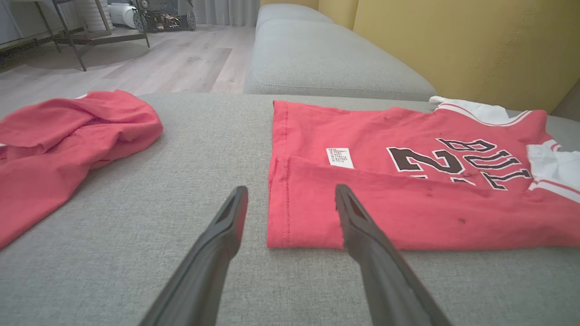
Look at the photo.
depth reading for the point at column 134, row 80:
1367 mm.
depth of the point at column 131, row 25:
2498 mm.
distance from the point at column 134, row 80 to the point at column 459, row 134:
1704 mm.
